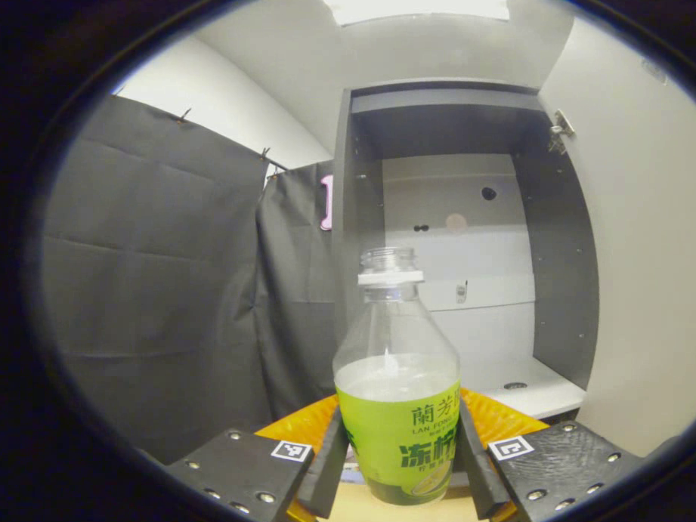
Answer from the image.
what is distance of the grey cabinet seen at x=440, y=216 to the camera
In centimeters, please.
Roughly 53.3 cm

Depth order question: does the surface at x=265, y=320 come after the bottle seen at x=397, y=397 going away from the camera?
Yes

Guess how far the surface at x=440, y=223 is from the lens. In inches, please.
Roughly 20.9 in

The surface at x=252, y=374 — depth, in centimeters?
Roughly 85.2 cm

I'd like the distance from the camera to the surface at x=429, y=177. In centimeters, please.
Roughly 55.5 cm

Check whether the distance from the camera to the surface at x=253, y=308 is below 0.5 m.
No

